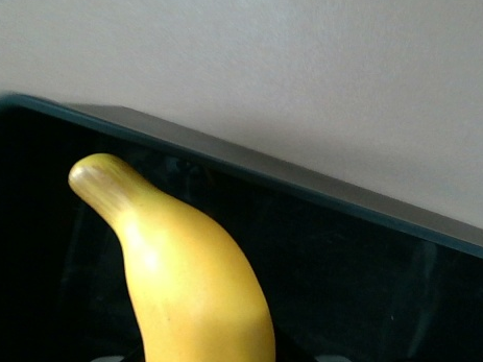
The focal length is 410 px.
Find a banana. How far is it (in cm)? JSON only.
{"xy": [193, 304], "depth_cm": 10.9}
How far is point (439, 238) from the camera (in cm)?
14.5
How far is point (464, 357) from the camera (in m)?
0.272
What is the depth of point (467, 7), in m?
0.216
